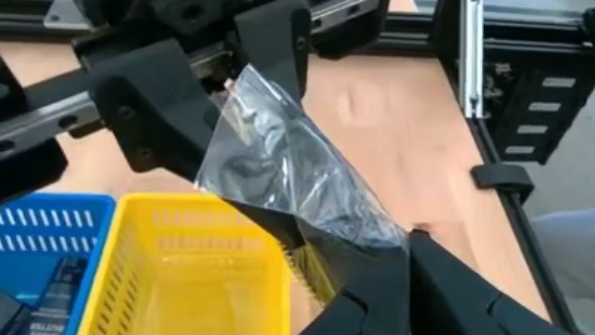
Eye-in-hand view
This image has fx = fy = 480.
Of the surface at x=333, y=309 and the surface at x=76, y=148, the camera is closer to the surface at x=333, y=309.
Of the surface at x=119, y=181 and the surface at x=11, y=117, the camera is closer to the surface at x=11, y=117.
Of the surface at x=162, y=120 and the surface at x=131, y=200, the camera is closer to the surface at x=162, y=120.
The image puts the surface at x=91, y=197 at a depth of 33.6 cm.
